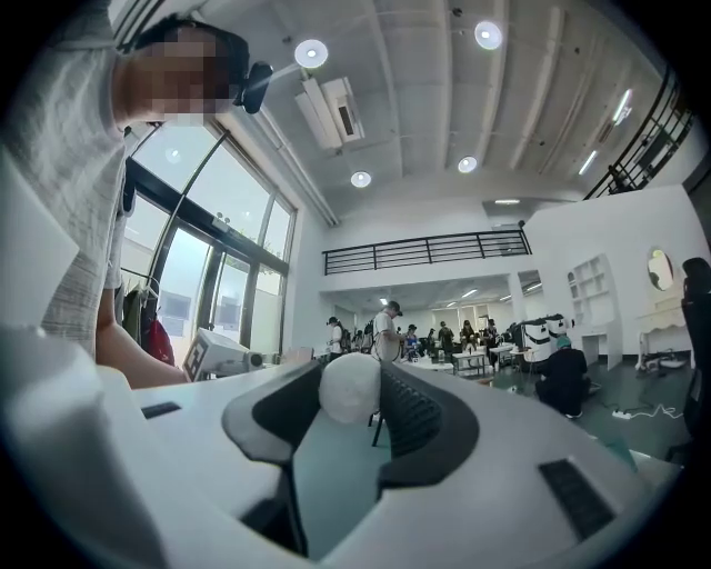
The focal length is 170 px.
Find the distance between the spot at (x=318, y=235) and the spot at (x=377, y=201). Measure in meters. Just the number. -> 2.2
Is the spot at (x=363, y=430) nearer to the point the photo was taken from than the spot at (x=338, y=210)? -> Yes.
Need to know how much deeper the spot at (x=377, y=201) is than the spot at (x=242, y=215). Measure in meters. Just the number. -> 2.4
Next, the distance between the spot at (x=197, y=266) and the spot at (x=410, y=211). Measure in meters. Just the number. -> 5.3
